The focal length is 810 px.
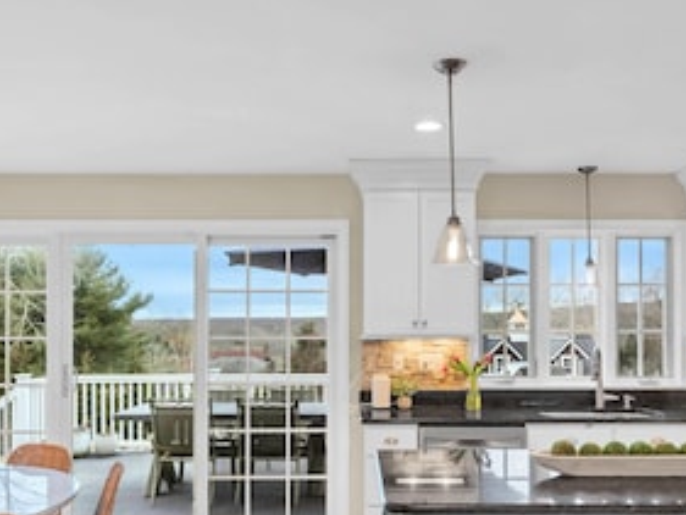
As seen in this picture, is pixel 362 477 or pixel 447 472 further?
pixel 362 477

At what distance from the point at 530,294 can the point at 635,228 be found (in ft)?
2.63

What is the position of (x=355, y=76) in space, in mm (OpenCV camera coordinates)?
(53, -708, 3247)

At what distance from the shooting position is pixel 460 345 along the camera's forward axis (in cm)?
506

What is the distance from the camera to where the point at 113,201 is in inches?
206

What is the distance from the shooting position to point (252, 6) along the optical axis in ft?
8.47

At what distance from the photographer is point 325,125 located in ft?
13.1

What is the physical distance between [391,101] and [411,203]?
1.36 metres

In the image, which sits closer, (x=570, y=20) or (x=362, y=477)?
(x=570, y=20)

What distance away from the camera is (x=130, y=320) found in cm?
526

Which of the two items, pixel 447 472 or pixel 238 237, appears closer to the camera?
pixel 447 472

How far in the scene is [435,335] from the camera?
486 centimetres

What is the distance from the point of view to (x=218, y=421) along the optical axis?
5.22 meters

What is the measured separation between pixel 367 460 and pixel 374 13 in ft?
9.00

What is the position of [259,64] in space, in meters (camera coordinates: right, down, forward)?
(-0.31, -0.72, 3.12)

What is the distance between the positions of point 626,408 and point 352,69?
2.91m

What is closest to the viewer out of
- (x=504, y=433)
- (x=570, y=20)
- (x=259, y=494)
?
(x=570, y=20)

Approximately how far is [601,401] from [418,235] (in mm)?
1514

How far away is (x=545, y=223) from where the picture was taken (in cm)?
519

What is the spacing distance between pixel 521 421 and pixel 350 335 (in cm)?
126

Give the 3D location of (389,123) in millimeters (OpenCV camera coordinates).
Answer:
(231, -644, 3963)

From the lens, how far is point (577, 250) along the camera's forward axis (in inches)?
205

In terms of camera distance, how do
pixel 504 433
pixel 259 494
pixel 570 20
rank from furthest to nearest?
pixel 259 494 > pixel 504 433 > pixel 570 20
